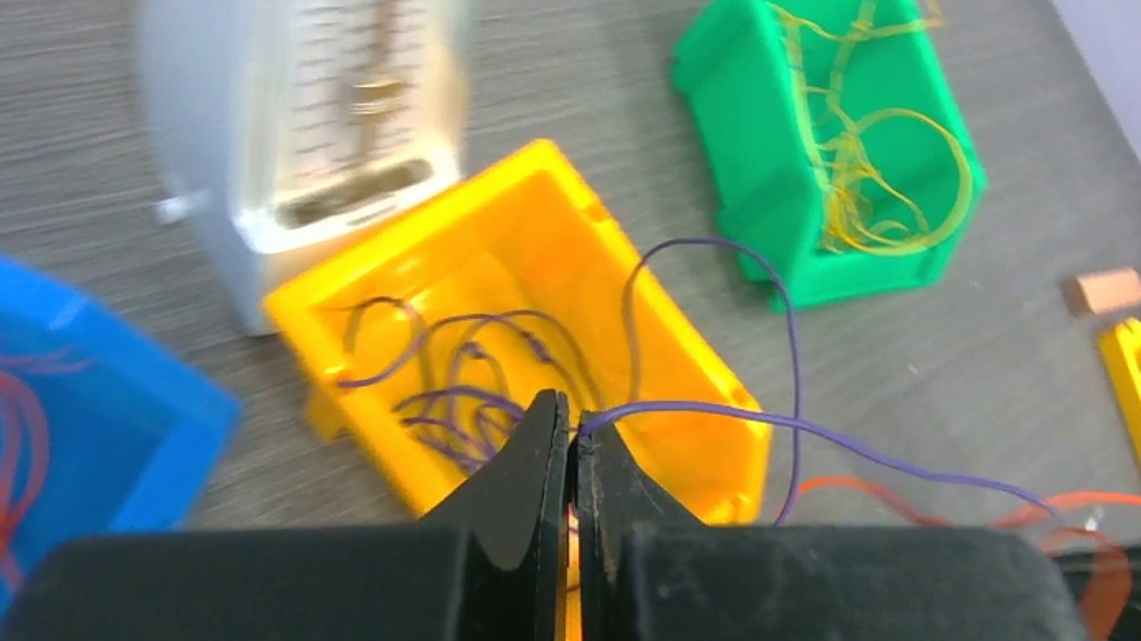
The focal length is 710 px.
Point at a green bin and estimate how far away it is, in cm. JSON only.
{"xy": [730, 71], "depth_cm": 36.9}
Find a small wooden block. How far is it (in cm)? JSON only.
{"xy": [1108, 291], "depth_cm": 50.9}
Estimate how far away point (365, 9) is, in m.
0.174
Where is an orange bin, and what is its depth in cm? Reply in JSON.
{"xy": [513, 244], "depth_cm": 30.8}
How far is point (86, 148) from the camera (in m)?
0.273
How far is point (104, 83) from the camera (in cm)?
28.3
